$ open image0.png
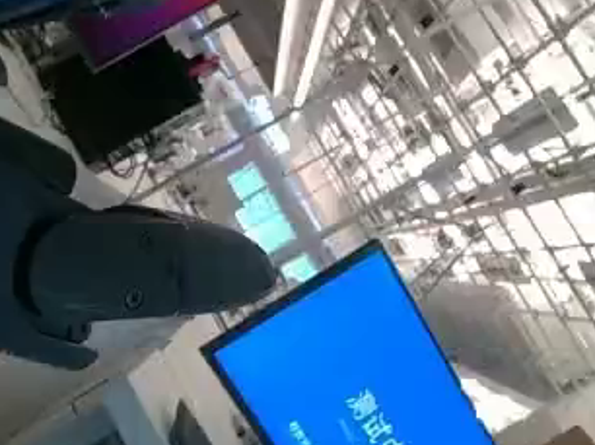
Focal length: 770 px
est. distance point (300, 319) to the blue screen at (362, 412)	0.18 meters
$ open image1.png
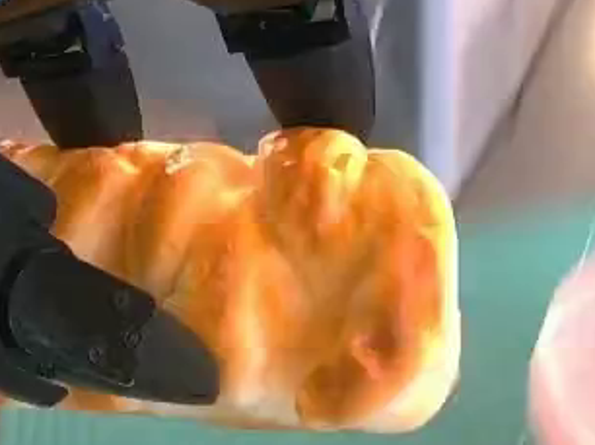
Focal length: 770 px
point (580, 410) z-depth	0.32 meters
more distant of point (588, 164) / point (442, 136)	Point (588, 164)
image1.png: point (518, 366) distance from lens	0.44 meters
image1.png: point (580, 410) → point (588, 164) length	1.36 meters
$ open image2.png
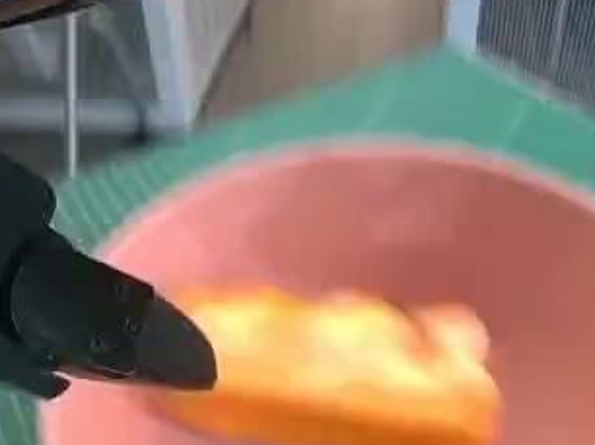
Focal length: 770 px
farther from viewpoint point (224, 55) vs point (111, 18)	Point (224, 55)
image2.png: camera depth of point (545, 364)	0.28 meters
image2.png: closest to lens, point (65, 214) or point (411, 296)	Point (411, 296)
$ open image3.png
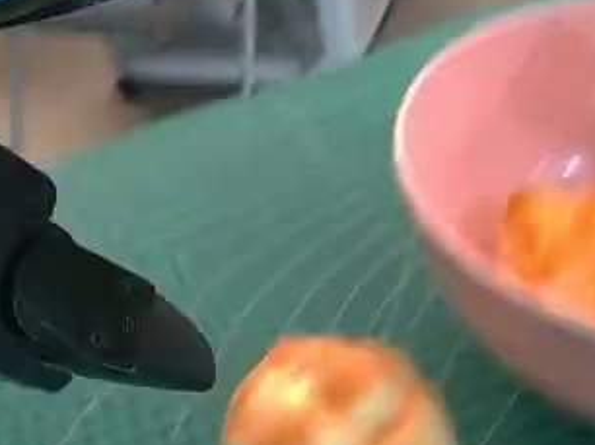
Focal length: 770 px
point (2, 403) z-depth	0.32 meters
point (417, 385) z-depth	0.26 meters
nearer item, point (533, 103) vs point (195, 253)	Point (533, 103)
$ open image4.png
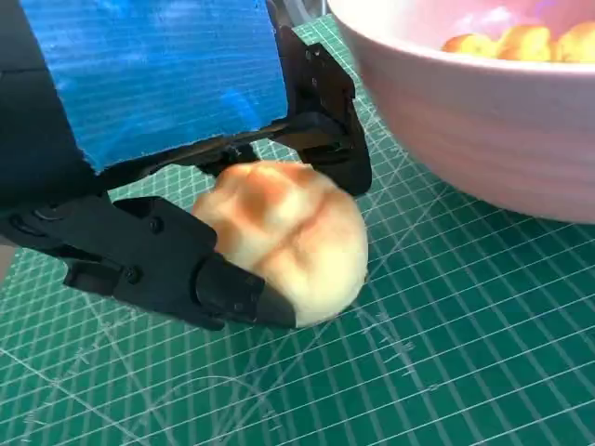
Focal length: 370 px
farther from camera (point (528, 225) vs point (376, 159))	Point (376, 159)
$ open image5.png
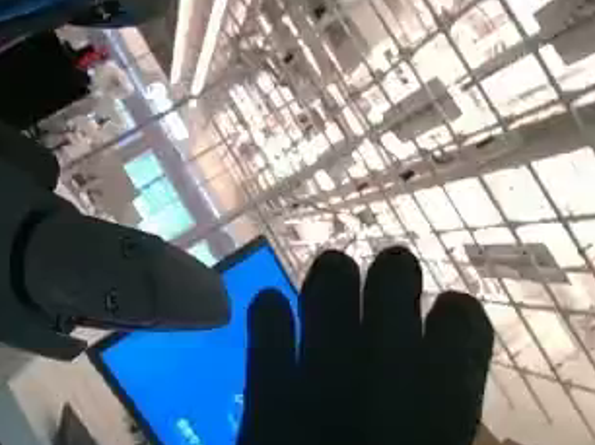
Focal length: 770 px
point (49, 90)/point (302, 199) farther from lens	Point (302, 199)
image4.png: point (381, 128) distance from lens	0.23 meters
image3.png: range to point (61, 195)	0.43 meters
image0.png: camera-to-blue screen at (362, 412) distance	1.25 meters
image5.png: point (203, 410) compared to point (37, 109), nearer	Point (203, 410)
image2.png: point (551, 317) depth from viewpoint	0.28 meters
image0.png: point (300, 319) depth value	1.22 meters
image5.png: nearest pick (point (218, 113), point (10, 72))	Point (10, 72)
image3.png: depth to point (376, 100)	0.47 meters
